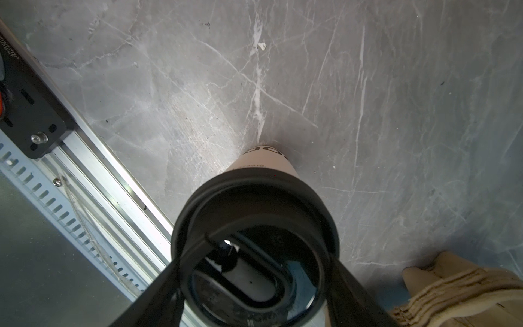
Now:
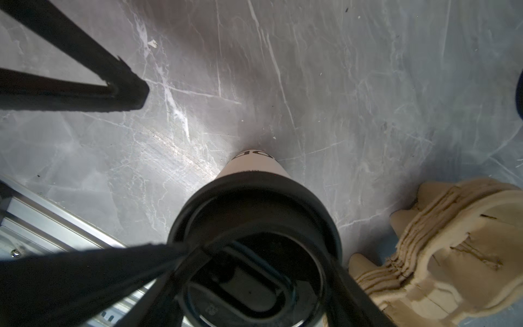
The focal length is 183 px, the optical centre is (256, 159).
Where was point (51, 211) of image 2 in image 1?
[103, 155]
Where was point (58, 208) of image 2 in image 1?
[111, 156]
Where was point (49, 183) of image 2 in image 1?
[114, 131]
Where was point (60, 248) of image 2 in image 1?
[97, 191]
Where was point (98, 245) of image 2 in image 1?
[134, 202]
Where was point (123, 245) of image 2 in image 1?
[159, 211]
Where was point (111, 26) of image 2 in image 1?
[231, 16]
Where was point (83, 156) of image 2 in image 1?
[156, 119]
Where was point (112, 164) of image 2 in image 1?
[179, 136]
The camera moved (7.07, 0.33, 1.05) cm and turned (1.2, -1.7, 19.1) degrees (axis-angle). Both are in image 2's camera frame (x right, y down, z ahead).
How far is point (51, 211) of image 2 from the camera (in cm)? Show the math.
Same point in image 1: (103, 155)
Lens distortion: small
With the camera's turn undone = (103, 155) rotated by (-1.2, 1.7, -19.1) degrees = (119, 207)
Parallax in x = 119 - 51 = 68 px
Pixels from centre = 119 - 256 = -137 px
Depth = (focal length * move right - pixels from centre * move ahead) / parallax = (183 * 7.07 - (-137) * 1.05) / 68 = (1293.81 - (-143.85)) / 68 = 1437.66 / 68 = 21.1 cm
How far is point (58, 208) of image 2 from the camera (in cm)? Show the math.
Same point in image 1: (111, 156)
Lens distortion: small
With the camera's turn undone = (111, 156) rotated by (-1.2, 1.7, -19.1) degrees = (127, 206)
Parallax in x = 127 - 58 = 69 px
Pixels from centre = 127 - 256 = -129 px
Depth = (focal length * move right - pixels from centre * move ahead) / parallax = (183 * 7.07 - (-129) * 1.05) / 69 = (1293.81 - (-135.45)) / 69 = 1429.26 / 69 = 20.7 cm
